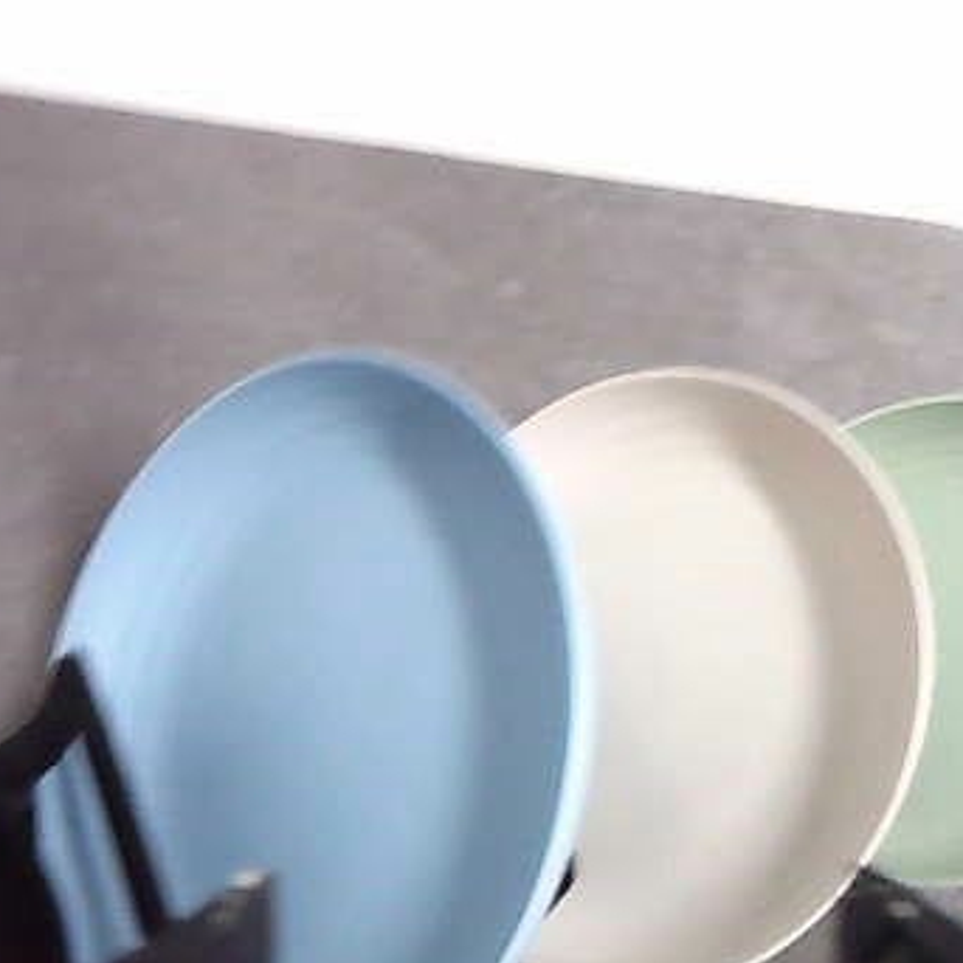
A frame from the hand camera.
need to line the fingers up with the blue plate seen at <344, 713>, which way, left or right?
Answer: left
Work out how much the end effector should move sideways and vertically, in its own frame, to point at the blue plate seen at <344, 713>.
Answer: left by 0.061 m and down by 0.069 m
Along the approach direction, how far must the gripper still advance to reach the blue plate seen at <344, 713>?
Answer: 0.214 m
